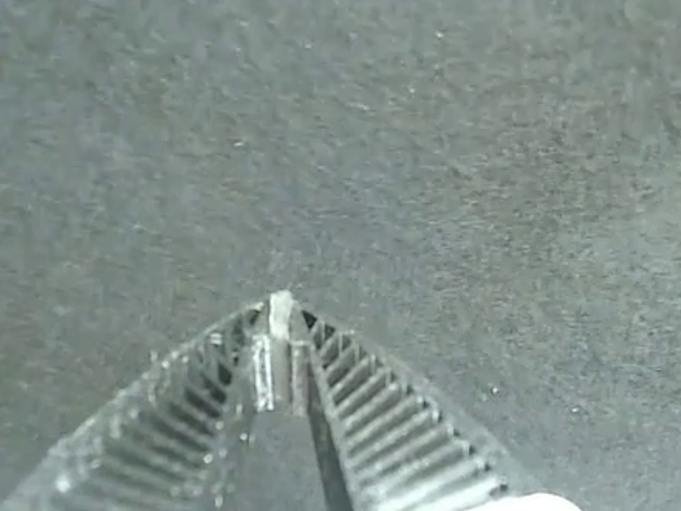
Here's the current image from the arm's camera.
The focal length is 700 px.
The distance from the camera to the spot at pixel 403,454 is 3.6 in.
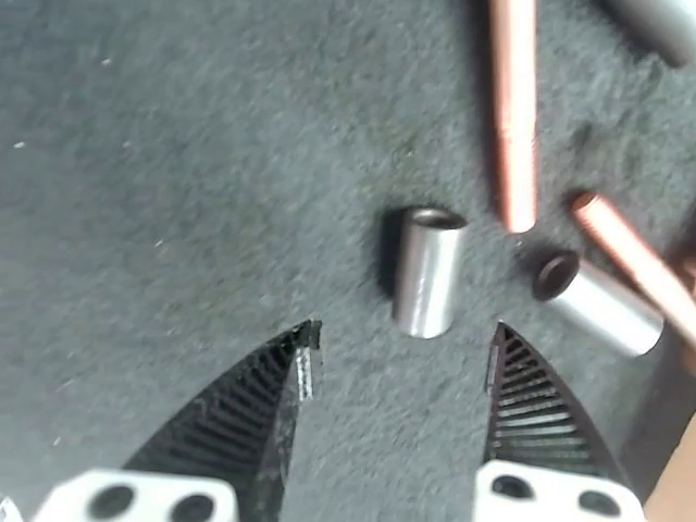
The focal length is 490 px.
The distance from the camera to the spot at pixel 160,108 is 5.2 in.
